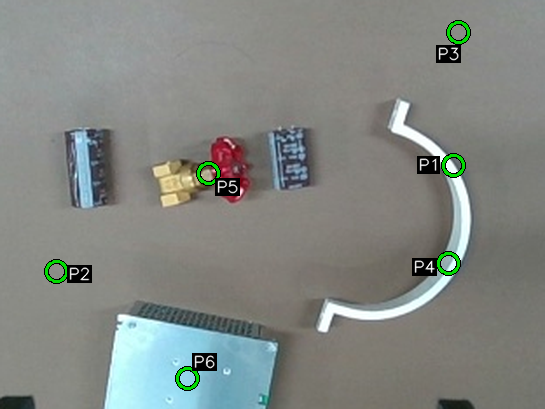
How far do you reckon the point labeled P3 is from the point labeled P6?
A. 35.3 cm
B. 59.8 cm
A.
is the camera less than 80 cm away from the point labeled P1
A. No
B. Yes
B.
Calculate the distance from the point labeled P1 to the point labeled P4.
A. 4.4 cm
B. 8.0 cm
B.
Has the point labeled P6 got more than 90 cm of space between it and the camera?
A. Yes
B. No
B.
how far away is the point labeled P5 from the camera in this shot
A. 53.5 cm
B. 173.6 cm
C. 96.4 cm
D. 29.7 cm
A.
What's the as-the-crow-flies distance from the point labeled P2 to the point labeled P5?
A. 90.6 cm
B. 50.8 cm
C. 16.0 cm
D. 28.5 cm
C.
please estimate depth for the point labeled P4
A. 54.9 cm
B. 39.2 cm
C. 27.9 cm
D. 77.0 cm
A.
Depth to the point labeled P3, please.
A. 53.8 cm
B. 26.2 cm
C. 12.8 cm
A.
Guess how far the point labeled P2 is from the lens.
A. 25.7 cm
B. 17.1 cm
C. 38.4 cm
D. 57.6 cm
D.
